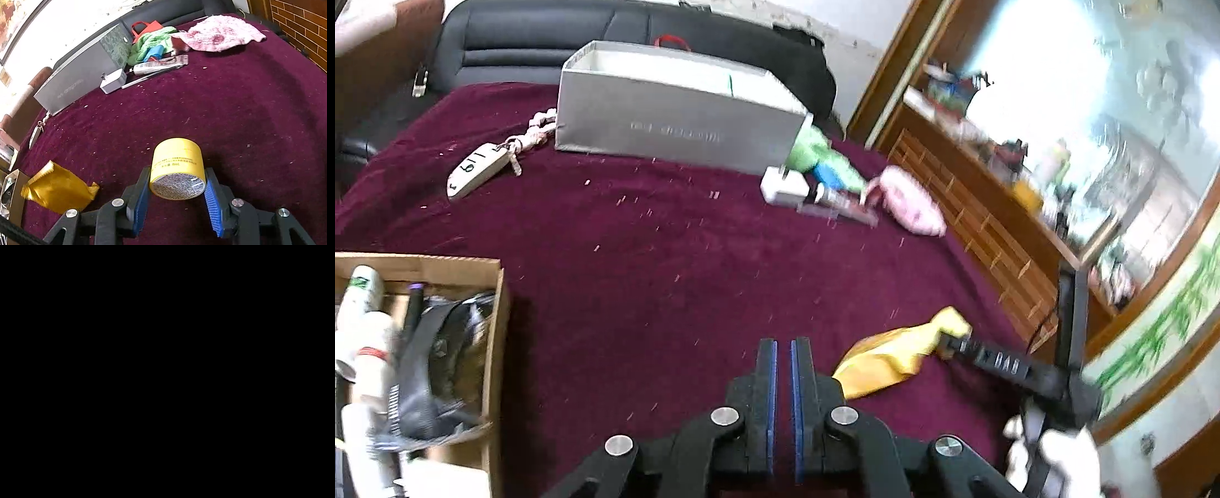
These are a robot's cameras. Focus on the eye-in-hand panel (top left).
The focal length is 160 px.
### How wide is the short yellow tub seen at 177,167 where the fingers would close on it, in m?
0.036 m or so.

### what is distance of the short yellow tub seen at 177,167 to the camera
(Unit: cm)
Somewhere near 9.8 cm.

